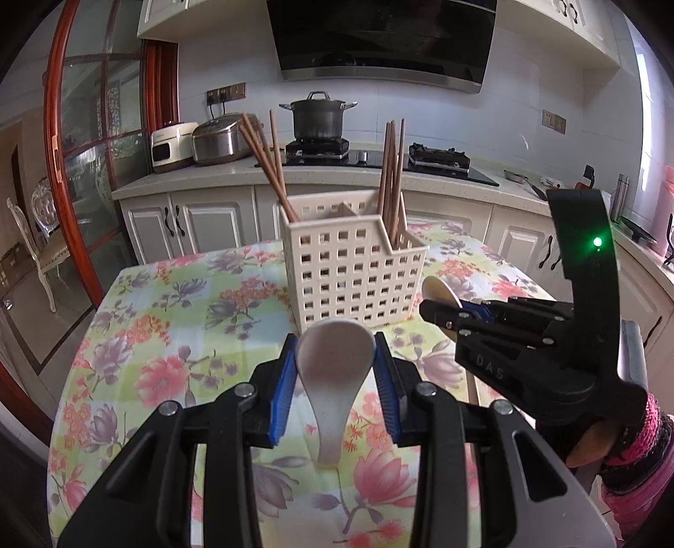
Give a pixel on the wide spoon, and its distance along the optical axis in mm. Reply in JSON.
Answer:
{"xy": [335, 362], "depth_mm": 117}

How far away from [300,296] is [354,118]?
1147mm

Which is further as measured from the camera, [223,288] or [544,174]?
[544,174]

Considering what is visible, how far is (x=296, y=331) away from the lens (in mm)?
310

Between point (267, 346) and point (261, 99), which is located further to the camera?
point (261, 99)

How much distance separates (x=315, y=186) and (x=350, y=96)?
67.7 cm

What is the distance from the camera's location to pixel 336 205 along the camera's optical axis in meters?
0.293

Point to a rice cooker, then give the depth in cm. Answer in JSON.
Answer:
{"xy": [221, 141], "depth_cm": 88.3}

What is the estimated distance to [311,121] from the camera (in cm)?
80.8

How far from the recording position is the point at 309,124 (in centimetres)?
81.7

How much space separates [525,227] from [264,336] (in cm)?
82.8

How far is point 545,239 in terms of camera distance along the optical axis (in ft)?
2.207

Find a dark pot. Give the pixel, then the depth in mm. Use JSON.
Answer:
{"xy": [318, 118], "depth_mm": 799}

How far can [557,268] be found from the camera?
0.715 m

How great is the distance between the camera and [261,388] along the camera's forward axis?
3.11 inches

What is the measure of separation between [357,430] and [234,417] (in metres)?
0.182

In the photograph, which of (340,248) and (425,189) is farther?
(425,189)

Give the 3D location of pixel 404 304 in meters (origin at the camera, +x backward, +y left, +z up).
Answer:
(-0.306, -0.083, -0.033)

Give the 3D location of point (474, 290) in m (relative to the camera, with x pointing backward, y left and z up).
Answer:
(-0.384, -0.227, -0.022)

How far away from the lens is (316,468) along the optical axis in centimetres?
17.5
